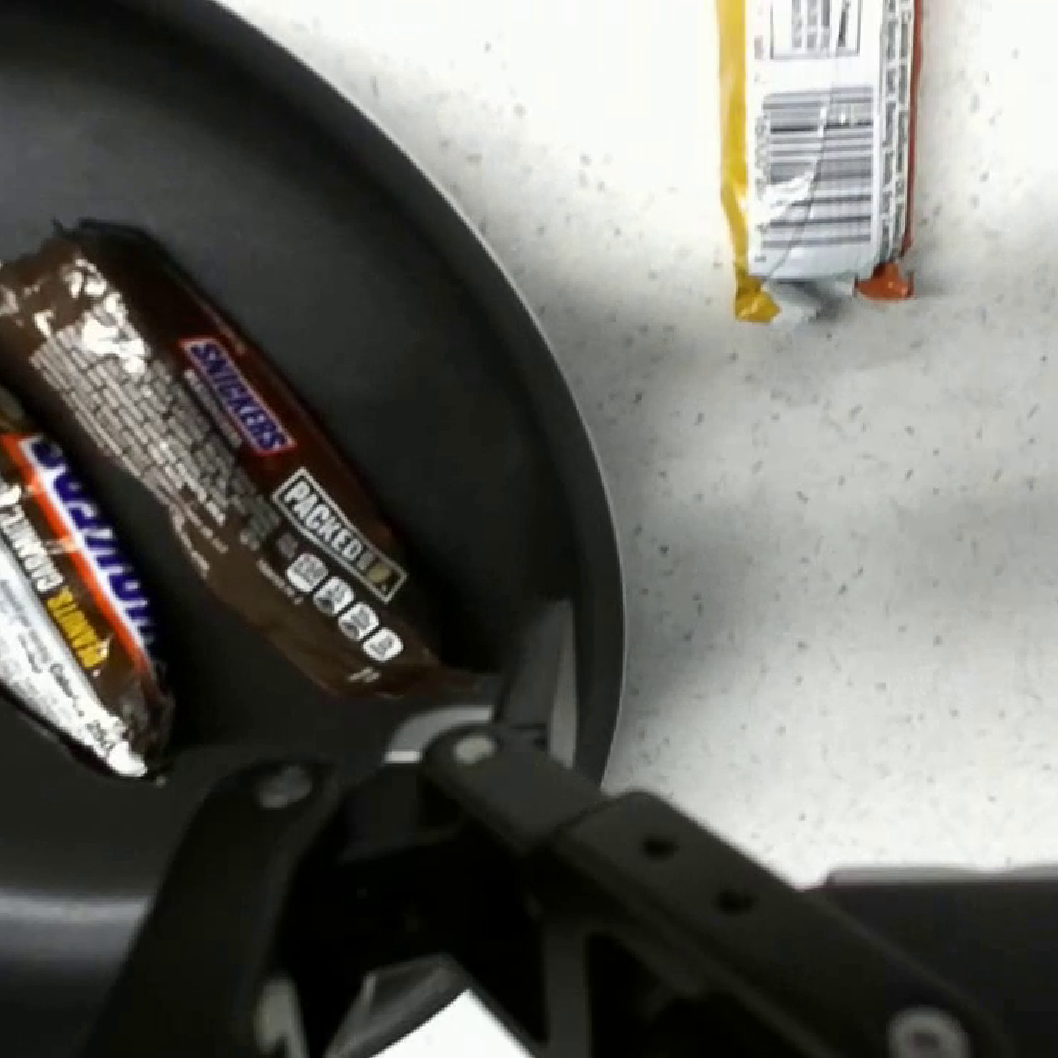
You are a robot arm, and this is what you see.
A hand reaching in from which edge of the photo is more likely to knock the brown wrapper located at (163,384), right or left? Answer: left
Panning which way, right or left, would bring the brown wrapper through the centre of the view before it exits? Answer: left
